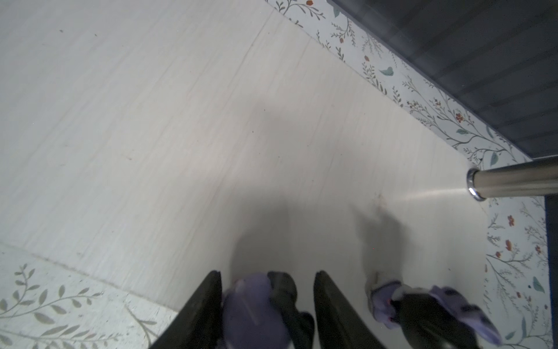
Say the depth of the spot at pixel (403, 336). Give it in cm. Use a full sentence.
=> From the lens, the spot at pixel (403, 336) is about 13.7 cm away.
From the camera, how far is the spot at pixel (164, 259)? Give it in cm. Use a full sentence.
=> The spot at pixel (164, 259) is at a depth of 10.2 cm.
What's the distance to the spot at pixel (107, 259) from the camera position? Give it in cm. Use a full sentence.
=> The estimated depth of the spot at pixel (107, 259) from the camera is 9.5 cm.
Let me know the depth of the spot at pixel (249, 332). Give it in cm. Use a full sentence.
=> The distance between the lens and the spot at pixel (249, 332) is 7.6 cm.
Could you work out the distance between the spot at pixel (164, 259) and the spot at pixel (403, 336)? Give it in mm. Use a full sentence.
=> The vector from the spot at pixel (164, 259) to the spot at pixel (403, 336) has a length of 166 mm.
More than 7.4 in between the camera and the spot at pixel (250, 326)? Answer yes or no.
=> No.
